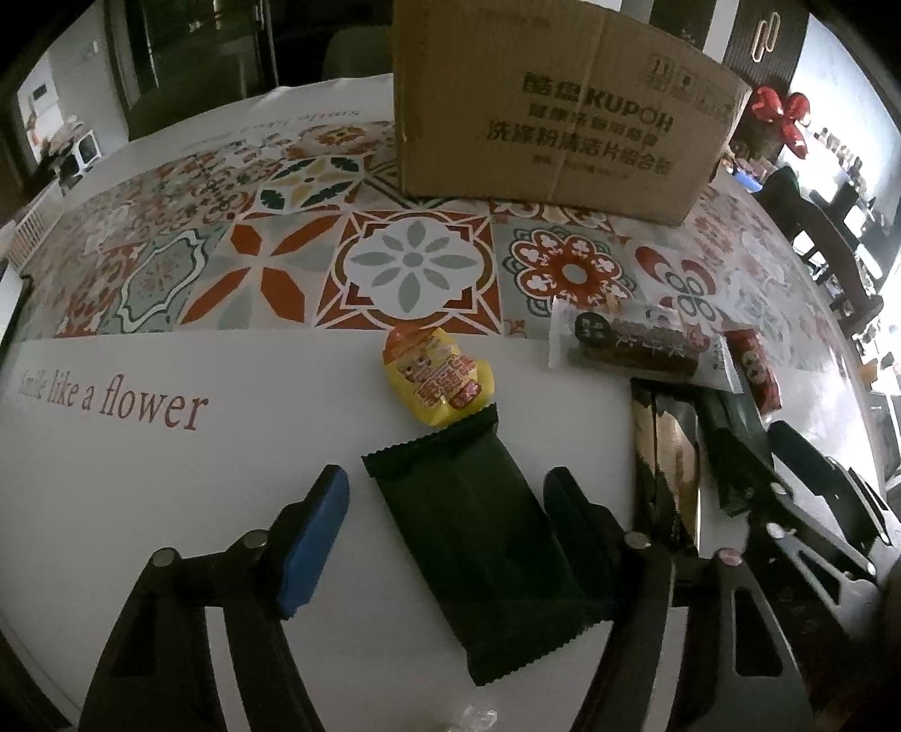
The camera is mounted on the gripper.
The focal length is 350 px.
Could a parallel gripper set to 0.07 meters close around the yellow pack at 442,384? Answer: Yes
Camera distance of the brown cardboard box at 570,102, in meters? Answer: 0.138 meters
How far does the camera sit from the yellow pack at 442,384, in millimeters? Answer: 124 millimeters
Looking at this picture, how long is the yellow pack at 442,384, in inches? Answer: 1.7 inches
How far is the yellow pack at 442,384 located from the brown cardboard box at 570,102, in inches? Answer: 6.9 inches
